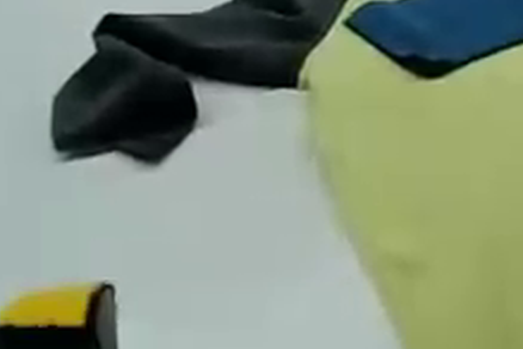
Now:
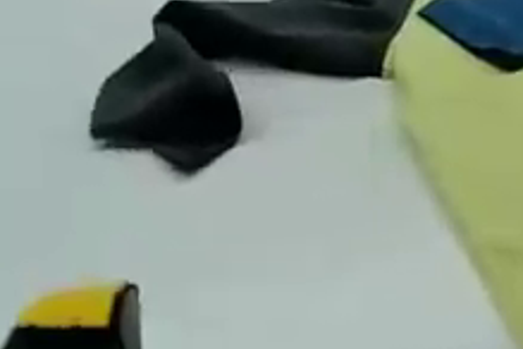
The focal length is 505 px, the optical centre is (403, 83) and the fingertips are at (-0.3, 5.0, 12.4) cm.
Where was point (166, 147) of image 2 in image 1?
[132, 142]
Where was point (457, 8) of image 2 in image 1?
[384, 14]
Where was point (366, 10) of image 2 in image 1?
[295, 20]
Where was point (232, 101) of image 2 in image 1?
[190, 102]
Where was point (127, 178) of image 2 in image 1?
[85, 184]
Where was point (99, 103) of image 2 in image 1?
[55, 116]
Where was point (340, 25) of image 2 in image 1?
[269, 35]
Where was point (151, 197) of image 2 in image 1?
[107, 201]
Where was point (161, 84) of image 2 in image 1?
[111, 91]
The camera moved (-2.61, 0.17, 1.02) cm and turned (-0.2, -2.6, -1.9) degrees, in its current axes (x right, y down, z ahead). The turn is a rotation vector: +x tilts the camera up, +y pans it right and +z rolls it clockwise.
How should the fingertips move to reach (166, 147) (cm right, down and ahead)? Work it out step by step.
Same point in image 1: (132, 142)
Lens distortion: too large to triangulate
Depth ≈ 25.9 cm
Right of the camera ≈ -13.3 cm
Down from the camera ≈ 3.6 cm
Offset = (right, down, depth) - fingertips = (-13.3, 3.6, 25.9) - (-0.3, 5.0, 12.4) = (-13.0, -1.4, 13.5) cm
Between the fingers? no
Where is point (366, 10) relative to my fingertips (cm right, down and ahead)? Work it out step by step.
Same point in image 1: (295, 20)
Lens distortion: too large to triangulate
Depth ≈ 35.9 cm
Right of the camera = (x - centre x) × depth / focal length = (366 - 403) × 35.9 / 505 = -2.6 cm
Down from the camera = (y - centre y) × depth / focal length = (10 - 83) × 35.9 / 505 = -5.2 cm
Offset = (right, down, depth) - fingertips = (-2.6, -5.2, 35.9) - (-0.3, 5.0, 12.4) = (-2.3, -10.2, 23.5) cm
Between the fingers? no
